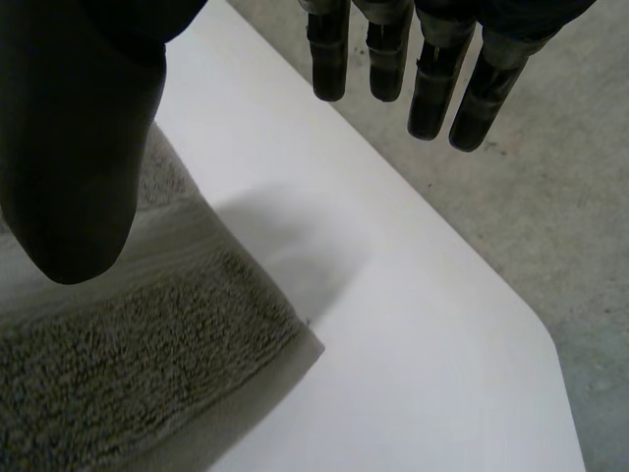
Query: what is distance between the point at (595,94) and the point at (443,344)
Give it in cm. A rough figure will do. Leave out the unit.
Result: 33
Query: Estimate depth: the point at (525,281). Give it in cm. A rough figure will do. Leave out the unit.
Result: 51
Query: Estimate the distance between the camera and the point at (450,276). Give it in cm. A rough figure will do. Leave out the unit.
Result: 41
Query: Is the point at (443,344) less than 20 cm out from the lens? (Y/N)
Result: N.
